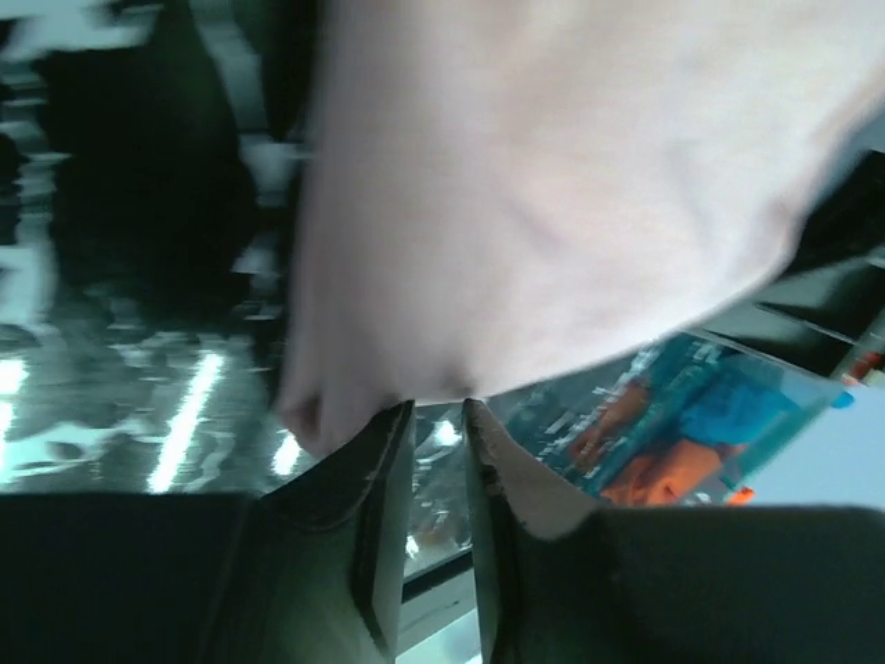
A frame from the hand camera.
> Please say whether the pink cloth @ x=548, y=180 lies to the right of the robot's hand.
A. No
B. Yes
B
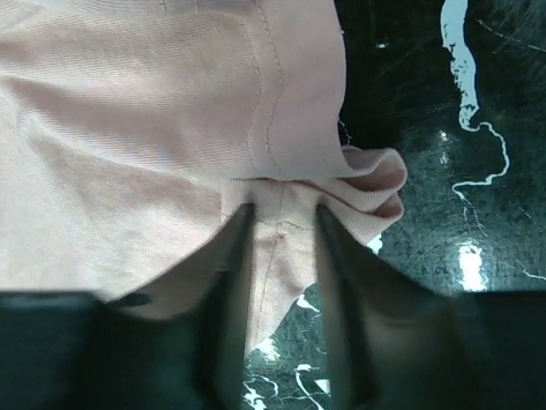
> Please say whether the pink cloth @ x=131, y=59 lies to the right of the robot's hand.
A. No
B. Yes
A
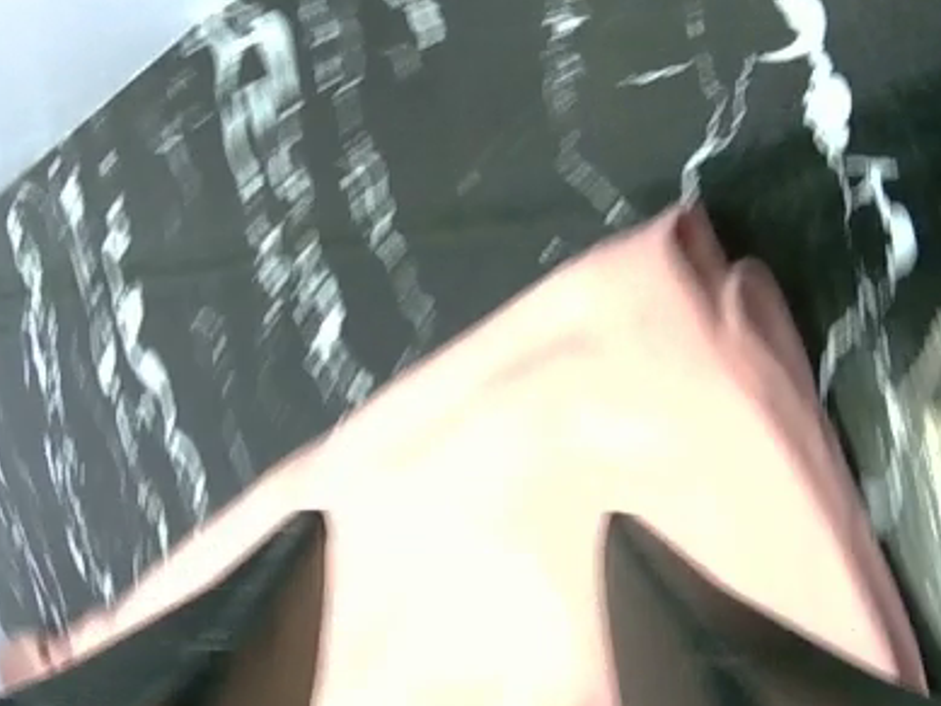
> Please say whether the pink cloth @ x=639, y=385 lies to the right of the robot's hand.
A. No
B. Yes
B
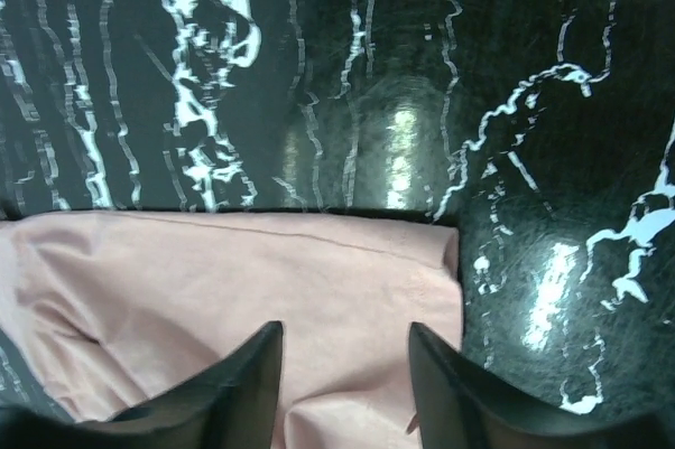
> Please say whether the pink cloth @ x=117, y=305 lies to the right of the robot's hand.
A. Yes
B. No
B
